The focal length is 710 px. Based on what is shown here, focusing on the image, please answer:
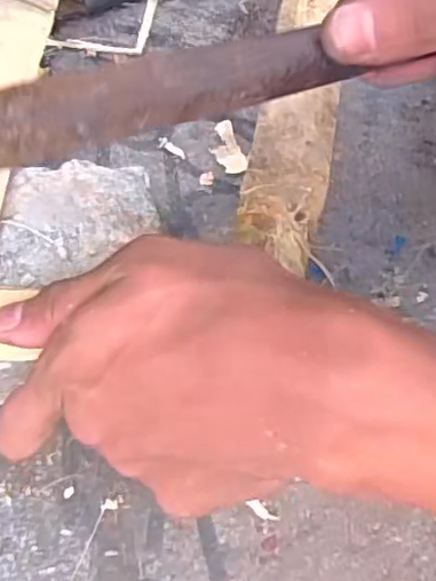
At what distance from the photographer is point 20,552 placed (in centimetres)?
33.7

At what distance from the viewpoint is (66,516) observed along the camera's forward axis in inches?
13.48

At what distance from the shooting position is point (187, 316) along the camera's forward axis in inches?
9.07

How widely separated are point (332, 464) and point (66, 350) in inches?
3.79

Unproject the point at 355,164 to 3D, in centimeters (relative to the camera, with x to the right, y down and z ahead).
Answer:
(8.1, -7.5, 40.9)

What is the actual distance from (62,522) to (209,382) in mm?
154

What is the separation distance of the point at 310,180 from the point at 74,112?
0.428 feet

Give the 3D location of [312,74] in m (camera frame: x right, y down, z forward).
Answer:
(0.032, -0.072, 0.226)

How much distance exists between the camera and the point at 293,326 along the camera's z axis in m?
0.21

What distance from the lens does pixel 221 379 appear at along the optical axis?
0.22 metres

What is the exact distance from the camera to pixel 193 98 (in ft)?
0.67

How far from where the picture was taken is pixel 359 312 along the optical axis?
212 millimetres

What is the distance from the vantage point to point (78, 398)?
24.8cm

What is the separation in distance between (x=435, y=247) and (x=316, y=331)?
208mm

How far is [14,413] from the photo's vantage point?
0.27 metres

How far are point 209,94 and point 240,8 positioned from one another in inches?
10.60

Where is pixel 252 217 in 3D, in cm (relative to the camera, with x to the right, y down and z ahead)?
(1.4, -3.0, 28.6)
